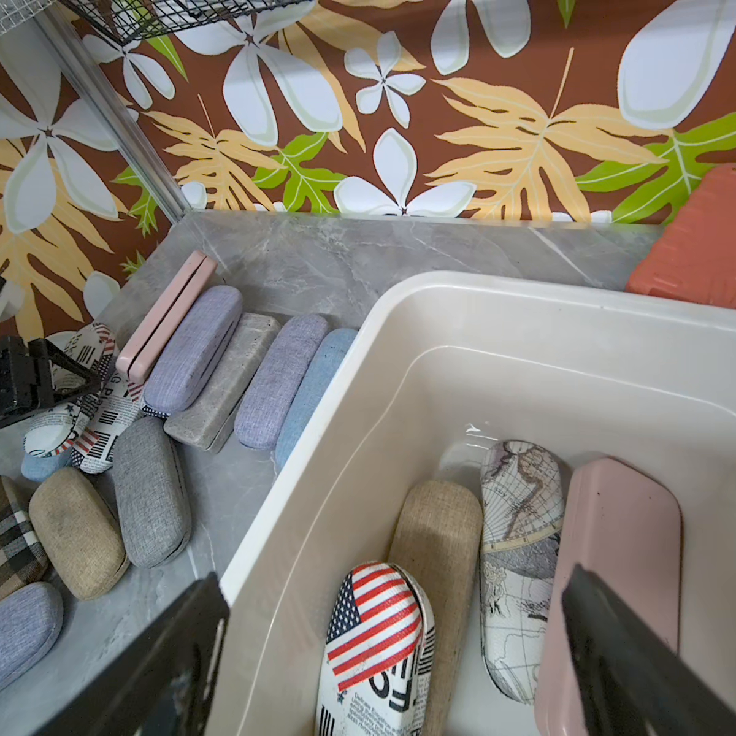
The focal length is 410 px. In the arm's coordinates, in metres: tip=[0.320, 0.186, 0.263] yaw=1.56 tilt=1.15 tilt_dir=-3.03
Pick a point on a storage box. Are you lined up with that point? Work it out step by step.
Storage box: pixel (495, 287)
Going straight down, the gripper lands at: (474, 680)
Gap right in the picture ≈ 0.048 m
Gap up in the picture ≈ 0.166 m
Picture right, in the arm's axes = (cos(yaw), sin(yaw)) = (cos(1.56), sin(1.56)) = (0.011, 1.000)
Picture up, in the arm's axes = (-sin(yaw), cos(yaw)) = (-1.000, 0.011)
Move = gap right × picture right + gap up × picture up = 0.048 × (0.011, 1.000) + 0.166 × (-1.000, 0.011) = (-0.165, 0.050) m
New position = tip + move = (0.320, 0.186) + (-0.165, 0.050) = (0.155, 0.236) m
Distance to move = √((-0.165)² + 0.050²) = 0.172 m
Lined up (within 0.02 m)? 0.172 ≥ 0.02, so no
